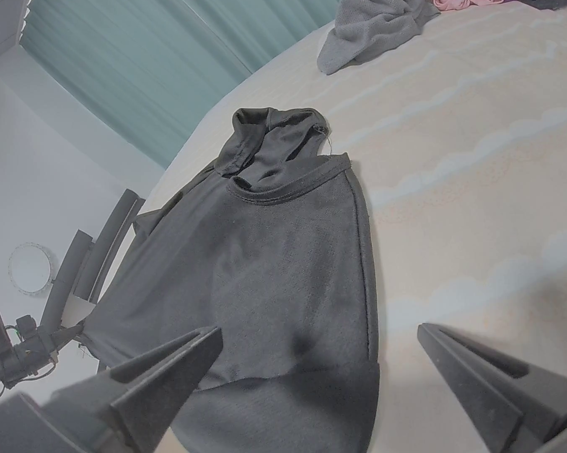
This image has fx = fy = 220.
point (x=263, y=239) range from camera:
0.175m
point (x=138, y=120) range from camera:
1.877m
point (x=393, y=215) range from camera:
0.119m
point (x=209, y=111) range from camera:
1.324m
point (x=249, y=320) range from camera:
0.137m
point (x=401, y=235) range from camera:
0.110m
estimated depth of point (x=456, y=245):
0.086m
dist point (x=263, y=239) to point (x=393, y=215):
0.100m
